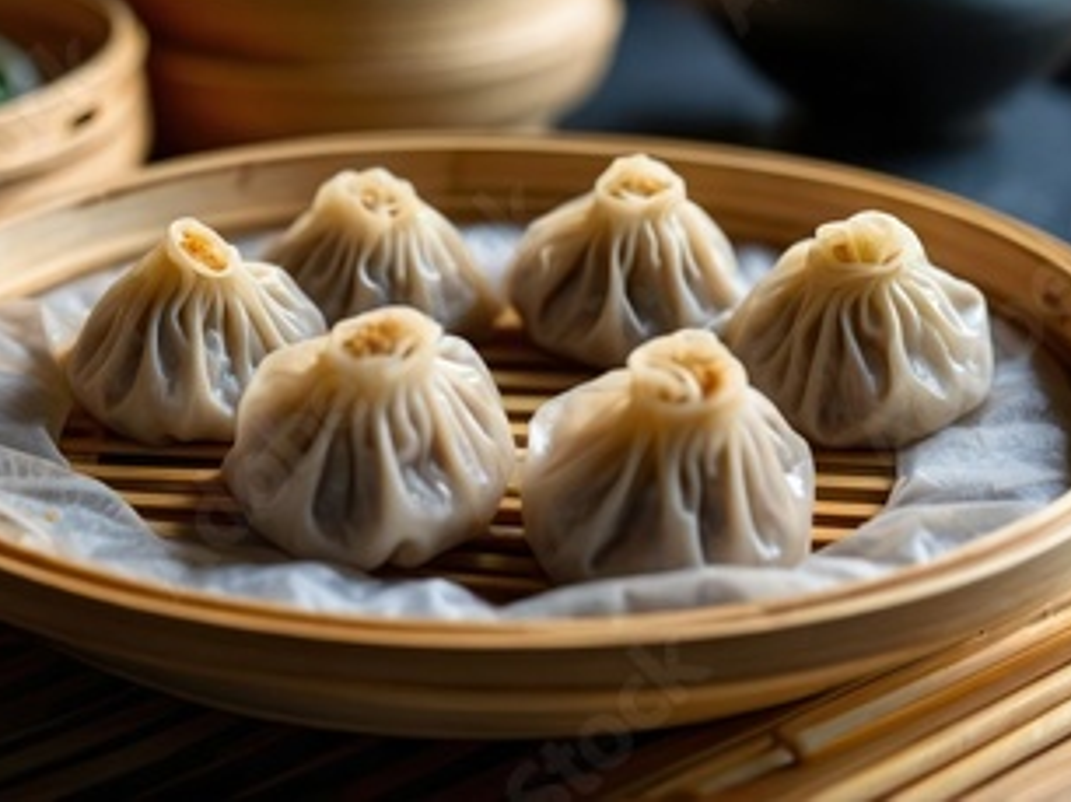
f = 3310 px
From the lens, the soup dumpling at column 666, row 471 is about 62 cm away.
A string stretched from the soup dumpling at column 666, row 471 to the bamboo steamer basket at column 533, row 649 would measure 6 cm.
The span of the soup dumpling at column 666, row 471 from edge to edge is 6 cm.
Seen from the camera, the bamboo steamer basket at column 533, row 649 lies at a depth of 58 cm.
